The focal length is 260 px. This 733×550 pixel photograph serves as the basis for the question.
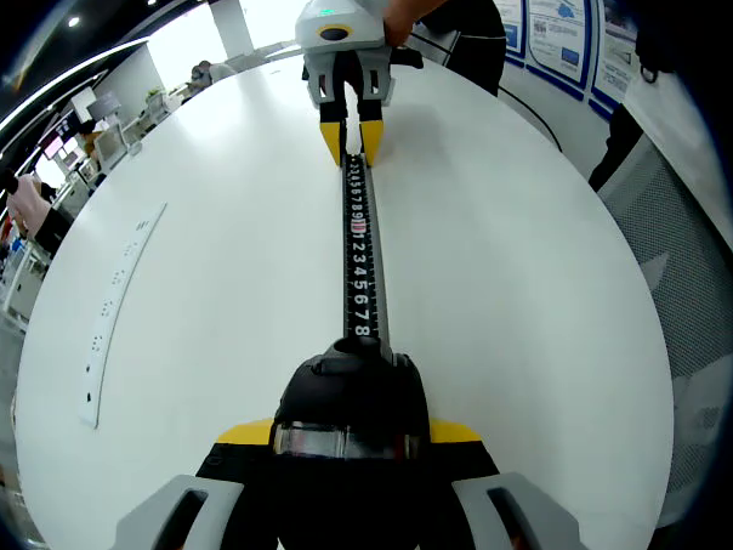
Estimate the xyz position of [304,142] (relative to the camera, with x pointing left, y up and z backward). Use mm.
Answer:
(80, 176, -301)

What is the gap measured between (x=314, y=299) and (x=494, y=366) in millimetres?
124

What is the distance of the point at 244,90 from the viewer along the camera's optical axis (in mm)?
639

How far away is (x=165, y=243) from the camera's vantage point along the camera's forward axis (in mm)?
225

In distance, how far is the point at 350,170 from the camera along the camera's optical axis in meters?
0.236

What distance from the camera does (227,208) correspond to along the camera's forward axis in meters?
0.239

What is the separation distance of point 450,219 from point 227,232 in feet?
0.660

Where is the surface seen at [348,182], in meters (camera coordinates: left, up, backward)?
(0.016, 0.084, -0.224)

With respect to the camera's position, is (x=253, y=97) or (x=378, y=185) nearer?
(x=378, y=185)

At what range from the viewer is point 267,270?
0.187 meters

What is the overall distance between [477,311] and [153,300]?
276mm

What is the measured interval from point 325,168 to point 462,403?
24.9 cm

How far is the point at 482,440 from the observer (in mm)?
112

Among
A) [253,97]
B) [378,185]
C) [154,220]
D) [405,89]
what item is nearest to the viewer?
[378,185]

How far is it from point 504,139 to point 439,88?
25.8cm

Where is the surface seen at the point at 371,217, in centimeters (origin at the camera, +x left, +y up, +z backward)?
(-0.4, 4.5, -19.9)

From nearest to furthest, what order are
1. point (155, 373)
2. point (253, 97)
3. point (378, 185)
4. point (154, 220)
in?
point (155, 373)
point (378, 185)
point (154, 220)
point (253, 97)

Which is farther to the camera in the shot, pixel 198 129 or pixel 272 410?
pixel 198 129

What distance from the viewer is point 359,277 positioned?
0.167 meters

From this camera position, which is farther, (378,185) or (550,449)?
(378,185)

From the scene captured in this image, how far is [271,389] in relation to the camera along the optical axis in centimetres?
13.7

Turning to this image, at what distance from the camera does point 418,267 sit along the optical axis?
0.583 ft

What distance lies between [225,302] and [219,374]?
0.055 meters
